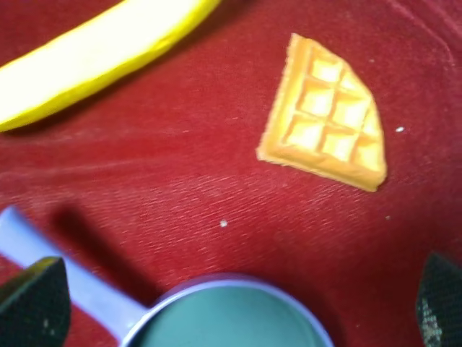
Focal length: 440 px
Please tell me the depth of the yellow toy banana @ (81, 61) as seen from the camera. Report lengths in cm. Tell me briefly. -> The z-distance from the camera to the yellow toy banana @ (81, 61) is 26.2 cm.
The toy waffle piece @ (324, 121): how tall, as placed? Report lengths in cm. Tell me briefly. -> The toy waffle piece @ (324, 121) stands 3.5 cm high.
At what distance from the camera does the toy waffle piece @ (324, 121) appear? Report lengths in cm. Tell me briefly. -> The toy waffle piece @ (324, 121) is at a depth of 27.2 cm.
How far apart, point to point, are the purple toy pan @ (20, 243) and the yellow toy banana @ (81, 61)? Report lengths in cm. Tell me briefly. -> Going straight from the purple toy pan @ (20, 243) to the yellow toy banana @ (81, 61) covers 10.9 cm.
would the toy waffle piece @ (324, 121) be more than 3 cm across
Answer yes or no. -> yes
